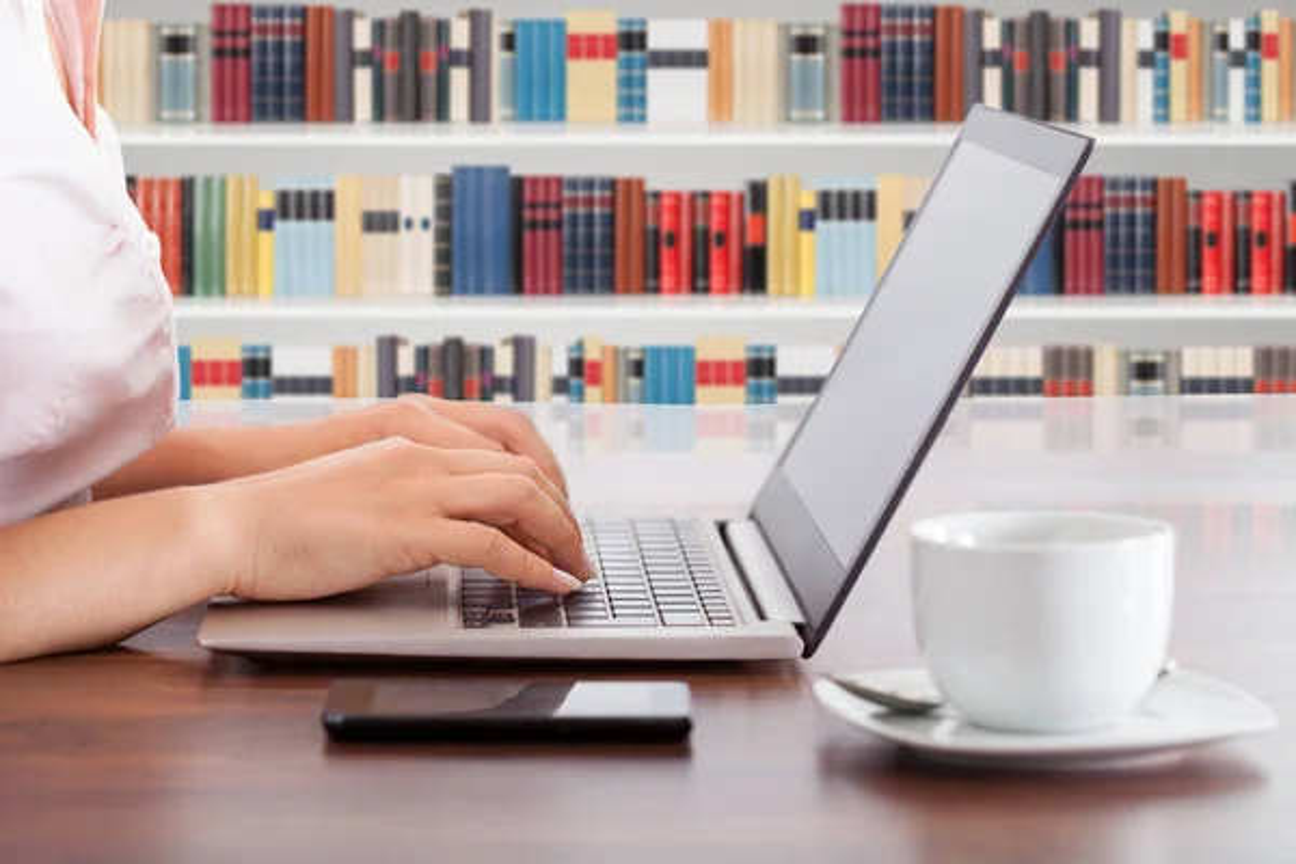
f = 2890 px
- From this vantage point, how far off is the white saucer?
- 94 cm.
- Tell me how far into the scene the metal spoon sits, measured from the camera.
- 100 cm.
- Would you say the laptop keyboard lies more than 300 cm from where the camera is? Answer yes or no.
- No.
- Tell me the distance from the viewpoint to pixel <50, 655>.
- 115 cm.
- If I'm looking through this camera, how far away is the smartphone?
- 100 cm.
- Is the white coffee cup nearer to the point the photo was taken from than pixel <301, 657>? Answer yes or no.
- Yes.
- Of the two, pixel <1107, 703> and pixel <102, 340>, which one is farther back?
- Pixel <102, 340>.
